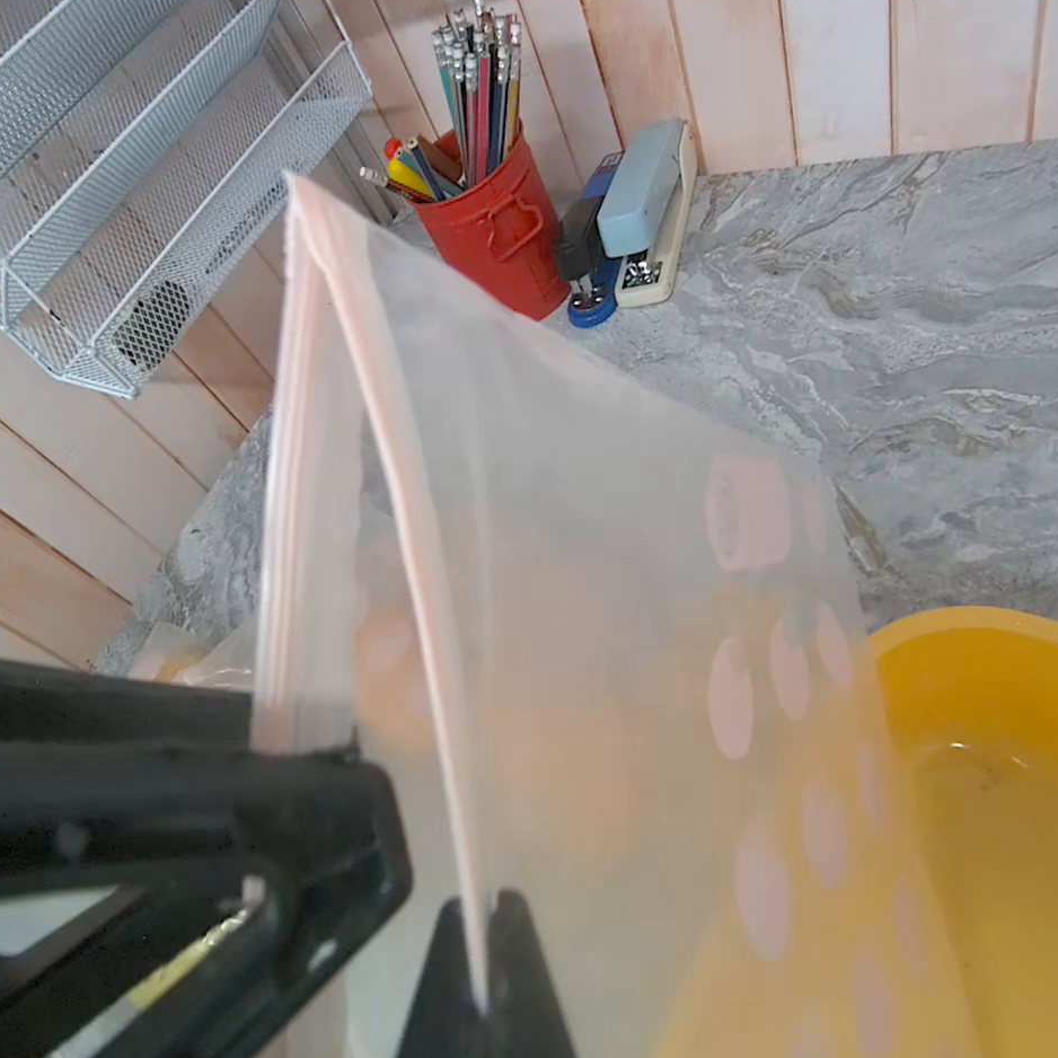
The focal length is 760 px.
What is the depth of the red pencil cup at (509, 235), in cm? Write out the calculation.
Real span ≈ 10.7 cm
Edge pixels: (476, 186), (557, 306)
Span in the image = √((557 − 476)² + (306 − 186)²) = 145 px
Distance = focal length × real span ÷ span in the image = 760 × 10.7 ÷ 145 = 56.1 cm
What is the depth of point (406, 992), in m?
0.11
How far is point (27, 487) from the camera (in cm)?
61.3
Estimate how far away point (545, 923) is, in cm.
11.9
